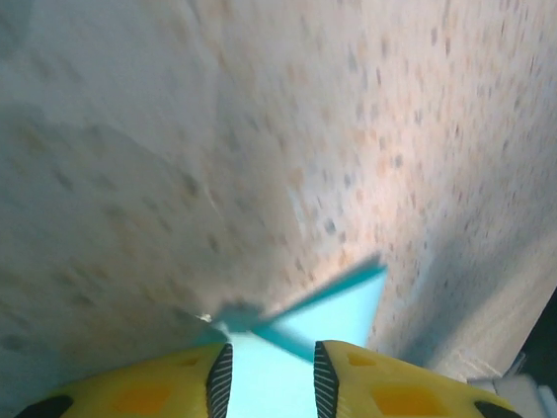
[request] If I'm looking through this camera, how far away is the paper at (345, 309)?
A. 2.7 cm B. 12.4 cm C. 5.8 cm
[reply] B
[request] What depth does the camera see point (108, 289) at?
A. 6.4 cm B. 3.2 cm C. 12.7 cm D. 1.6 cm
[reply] A
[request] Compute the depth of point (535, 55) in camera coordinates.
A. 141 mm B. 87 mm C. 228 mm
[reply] A
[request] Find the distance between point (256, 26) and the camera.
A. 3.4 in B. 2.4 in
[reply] B
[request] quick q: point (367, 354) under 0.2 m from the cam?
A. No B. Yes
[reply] B
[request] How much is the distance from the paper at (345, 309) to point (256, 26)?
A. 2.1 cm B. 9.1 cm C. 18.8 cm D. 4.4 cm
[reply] B
